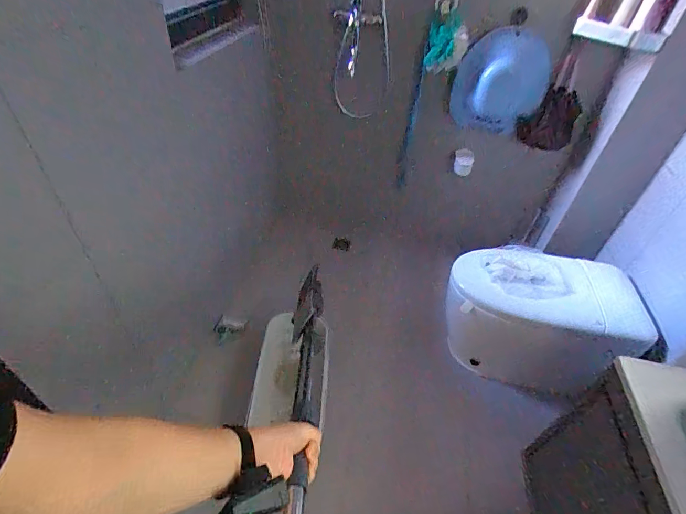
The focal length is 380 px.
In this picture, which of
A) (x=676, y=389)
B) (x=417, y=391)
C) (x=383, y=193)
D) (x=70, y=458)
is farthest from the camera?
(x=383, y=193)

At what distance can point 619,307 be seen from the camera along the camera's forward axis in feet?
4.285

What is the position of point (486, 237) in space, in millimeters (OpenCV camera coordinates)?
(731, -98, 1911)

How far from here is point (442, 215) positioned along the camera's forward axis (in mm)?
1919

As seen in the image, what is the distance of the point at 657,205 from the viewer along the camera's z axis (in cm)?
143.2

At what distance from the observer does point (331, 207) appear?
157.0 centimetres

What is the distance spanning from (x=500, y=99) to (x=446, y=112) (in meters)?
0.205

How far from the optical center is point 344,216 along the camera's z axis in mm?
1645

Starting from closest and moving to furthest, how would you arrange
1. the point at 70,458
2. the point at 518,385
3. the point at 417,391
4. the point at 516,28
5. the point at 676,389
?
the point at 70,458 → the point at 676,389 → the point at 516,28 → the point at 518,385 → the point at 417,391

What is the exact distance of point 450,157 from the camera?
1.705m

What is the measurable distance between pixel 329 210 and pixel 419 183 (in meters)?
0.528

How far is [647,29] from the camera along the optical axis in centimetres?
114.9

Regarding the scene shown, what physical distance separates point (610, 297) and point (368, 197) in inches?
40.90

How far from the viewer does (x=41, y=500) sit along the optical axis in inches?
9.88

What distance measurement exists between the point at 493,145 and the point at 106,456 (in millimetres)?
1697

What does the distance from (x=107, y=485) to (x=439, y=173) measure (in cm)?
171.5

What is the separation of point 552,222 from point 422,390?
37.60 inches

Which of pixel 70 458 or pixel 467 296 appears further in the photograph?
pixel 467 296

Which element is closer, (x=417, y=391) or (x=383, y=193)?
(x=417, y=391)

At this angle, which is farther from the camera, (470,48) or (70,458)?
(470,48)

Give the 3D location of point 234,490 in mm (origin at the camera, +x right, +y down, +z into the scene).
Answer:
(-112, 239, 385)

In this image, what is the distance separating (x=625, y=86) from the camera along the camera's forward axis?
4.198ft

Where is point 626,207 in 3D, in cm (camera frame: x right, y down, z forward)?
(113.9, -19.9, 150.8)
